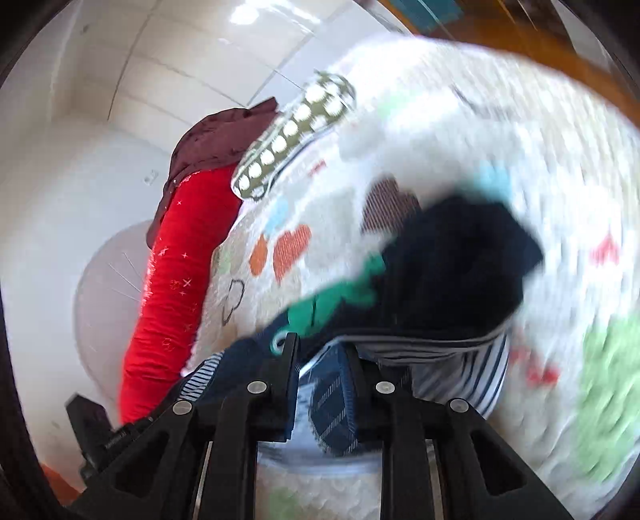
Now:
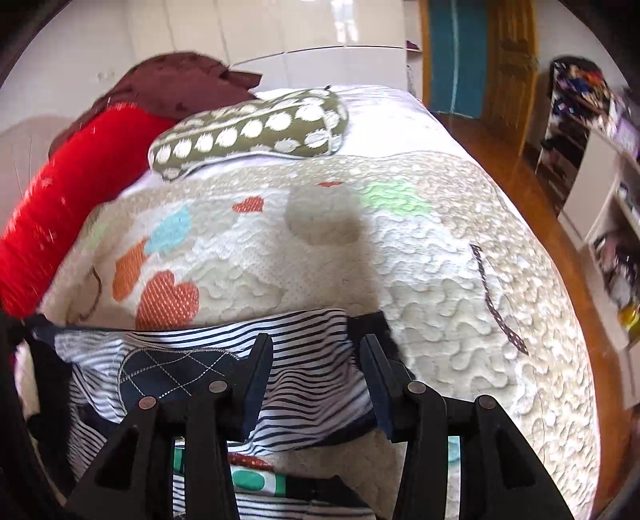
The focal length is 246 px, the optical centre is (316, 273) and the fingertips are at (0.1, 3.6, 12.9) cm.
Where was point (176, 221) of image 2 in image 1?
[277, 208]
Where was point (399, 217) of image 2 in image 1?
[404, 108]
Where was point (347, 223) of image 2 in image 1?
[377, 135]
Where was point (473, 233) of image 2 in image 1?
[452, 83]
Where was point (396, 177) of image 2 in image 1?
[393, 90]
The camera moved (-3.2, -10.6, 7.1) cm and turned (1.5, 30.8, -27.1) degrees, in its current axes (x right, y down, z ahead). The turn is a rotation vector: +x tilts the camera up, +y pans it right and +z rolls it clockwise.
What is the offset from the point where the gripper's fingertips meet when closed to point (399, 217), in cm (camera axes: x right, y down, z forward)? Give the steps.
Match in image 1: (404, 108)
Lens distortion: too large to triangulate
Estimated depth ≈ 22.9 cm
Right of the camera ≈ 8.2 cm
Down from the camera ≈ -5.5 cm
From the fingertips = (right, down, depth) - fingertips = (8.2, -5.5, 22.9) - (0.1, 3.6, 12.9) = (8.1, -9.1, 10.0) cm
Between the fingers? no
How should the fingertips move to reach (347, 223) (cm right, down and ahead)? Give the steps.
Match in image 1: (377, 135)
Lens distortion: too large to triangulate
Estimated depth ≈ 23.2 cm
Right of the camera ≈ 3.1 cm
Down from the camera ≈ -4.8 cm
From the fingertips = (right, down, depth) - fingertips = (3.1, -4.8, 23.2) - (0.1, 3.6, 12.9) = (3.0, -8.4, 10.3) cm
Between the fingers? no
